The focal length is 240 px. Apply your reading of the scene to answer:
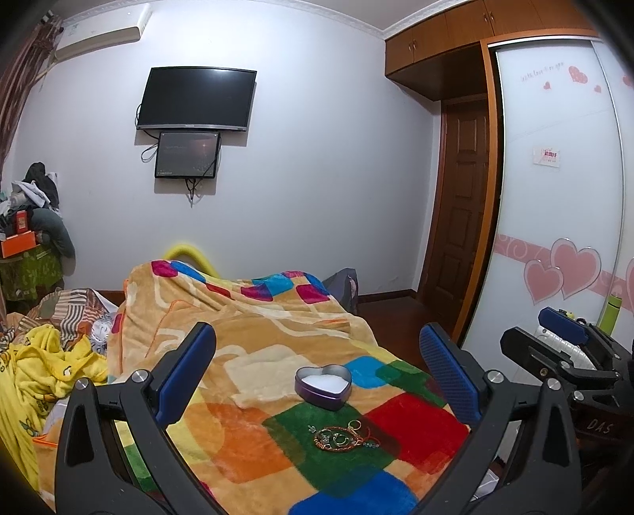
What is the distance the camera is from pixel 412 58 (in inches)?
51.14

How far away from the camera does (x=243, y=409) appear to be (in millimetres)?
319

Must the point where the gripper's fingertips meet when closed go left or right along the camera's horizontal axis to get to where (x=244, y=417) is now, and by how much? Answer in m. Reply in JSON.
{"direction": "left", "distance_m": 0.112}

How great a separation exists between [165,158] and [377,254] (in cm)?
176.9

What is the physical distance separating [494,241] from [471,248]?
30.71 inches

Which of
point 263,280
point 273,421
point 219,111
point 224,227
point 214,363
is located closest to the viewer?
point 273,421

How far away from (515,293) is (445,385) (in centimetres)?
122.2

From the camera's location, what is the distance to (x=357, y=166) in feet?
5.773

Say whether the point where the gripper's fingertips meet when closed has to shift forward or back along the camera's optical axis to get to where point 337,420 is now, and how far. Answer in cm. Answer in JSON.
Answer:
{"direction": "forward", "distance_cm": 18.7}

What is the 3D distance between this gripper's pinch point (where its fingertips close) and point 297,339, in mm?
444

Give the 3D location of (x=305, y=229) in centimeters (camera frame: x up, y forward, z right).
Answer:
(18.1, 172.8, -8.5)

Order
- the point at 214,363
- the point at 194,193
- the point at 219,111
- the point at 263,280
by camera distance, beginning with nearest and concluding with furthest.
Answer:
the point at 214,363
the point at 263,280
the point at 219,111
the point at 194,193

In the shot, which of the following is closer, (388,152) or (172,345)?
(172,345)

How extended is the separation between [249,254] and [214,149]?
734mm

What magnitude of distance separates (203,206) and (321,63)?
53.23 inches

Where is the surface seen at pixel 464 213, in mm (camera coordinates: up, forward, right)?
(351, 1764, 1239)

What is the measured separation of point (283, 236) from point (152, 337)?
1.225 m

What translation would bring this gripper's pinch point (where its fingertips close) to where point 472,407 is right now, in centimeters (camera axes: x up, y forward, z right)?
(-1.9, -7.1, 5.5)

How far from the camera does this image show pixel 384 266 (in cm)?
213.8

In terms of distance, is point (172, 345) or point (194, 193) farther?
point (194, 193)

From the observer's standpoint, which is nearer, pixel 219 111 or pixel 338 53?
pixel 219 111

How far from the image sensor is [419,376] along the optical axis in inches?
17.48

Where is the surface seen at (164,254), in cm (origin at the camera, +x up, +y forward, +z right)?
(0.4, 136.2, -99.4)

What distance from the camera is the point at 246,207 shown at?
151.7 cm

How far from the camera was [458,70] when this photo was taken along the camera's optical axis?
116.9 centimetres

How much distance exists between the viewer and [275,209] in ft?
5.247

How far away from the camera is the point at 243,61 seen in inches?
47.26
